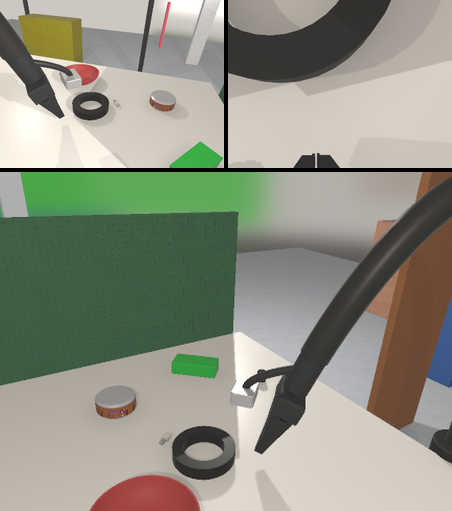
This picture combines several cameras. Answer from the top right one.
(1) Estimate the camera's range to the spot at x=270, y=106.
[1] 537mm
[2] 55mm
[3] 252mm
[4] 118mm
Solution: 4
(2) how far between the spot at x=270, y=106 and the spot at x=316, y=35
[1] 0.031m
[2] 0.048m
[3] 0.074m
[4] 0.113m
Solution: 2
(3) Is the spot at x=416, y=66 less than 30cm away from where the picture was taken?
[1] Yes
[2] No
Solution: 1
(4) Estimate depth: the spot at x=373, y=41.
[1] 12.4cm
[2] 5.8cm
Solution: 1
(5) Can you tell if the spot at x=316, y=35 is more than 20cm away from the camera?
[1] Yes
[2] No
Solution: 2
